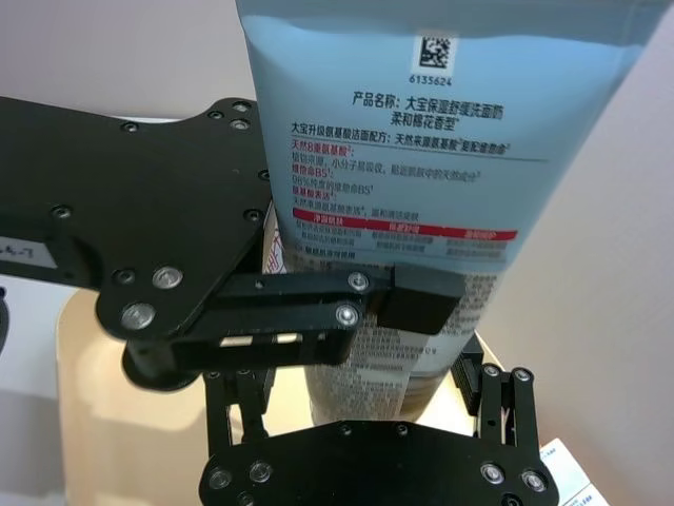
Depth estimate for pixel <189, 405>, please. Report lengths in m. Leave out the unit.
0.356
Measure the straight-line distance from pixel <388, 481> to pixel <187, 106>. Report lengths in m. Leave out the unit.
0.594
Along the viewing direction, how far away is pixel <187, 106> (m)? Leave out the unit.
0.586
